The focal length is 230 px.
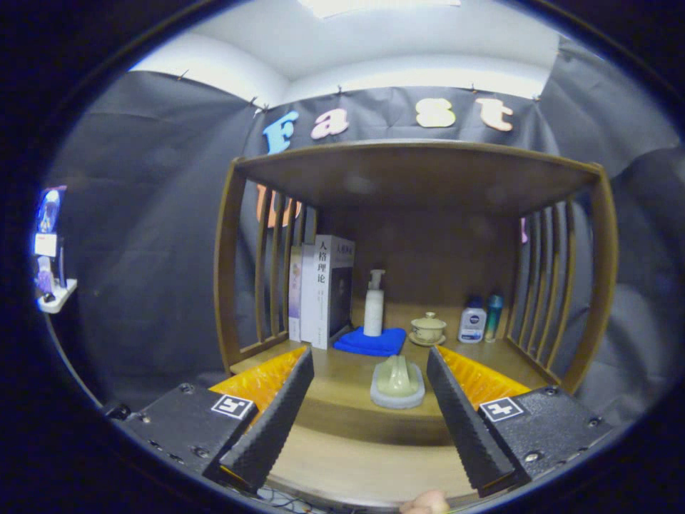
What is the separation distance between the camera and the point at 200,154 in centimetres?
92.3

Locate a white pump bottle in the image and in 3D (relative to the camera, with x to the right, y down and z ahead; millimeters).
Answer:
(374, 303), at (72, 125, 523)

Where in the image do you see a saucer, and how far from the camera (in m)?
(429, 341), 0.448 m

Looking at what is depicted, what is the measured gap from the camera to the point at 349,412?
22.8 cm

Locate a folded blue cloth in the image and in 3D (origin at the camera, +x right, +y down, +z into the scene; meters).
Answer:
(370,340), at (0.055, 0.204, 0.457)

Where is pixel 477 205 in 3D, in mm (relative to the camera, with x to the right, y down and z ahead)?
(289, -131, 425)

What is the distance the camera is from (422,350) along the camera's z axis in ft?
1.433

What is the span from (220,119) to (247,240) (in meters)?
0.876

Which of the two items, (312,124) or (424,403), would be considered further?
(312,124)

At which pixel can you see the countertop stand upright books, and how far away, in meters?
(324,289), 0.446 meters

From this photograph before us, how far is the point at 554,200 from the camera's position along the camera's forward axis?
0.873 feet

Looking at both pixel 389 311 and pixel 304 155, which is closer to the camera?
pixel 304 155

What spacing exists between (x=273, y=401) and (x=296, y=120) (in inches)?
55.89

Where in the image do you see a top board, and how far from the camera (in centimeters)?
[413, 171], 31.1 centimeters

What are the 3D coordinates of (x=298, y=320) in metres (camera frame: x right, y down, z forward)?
(-0.098, 0.154, 0.472)

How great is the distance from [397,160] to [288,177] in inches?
7.68

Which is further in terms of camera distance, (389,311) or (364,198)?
(389,311)

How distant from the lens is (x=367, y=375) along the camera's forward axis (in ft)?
1.105

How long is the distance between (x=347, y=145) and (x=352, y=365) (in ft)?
1.322

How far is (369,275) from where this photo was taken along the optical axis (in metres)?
0.581

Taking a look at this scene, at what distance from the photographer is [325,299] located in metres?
0.444

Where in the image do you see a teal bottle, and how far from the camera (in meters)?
(494, 315), 0.443 meters

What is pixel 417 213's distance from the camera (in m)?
0.545
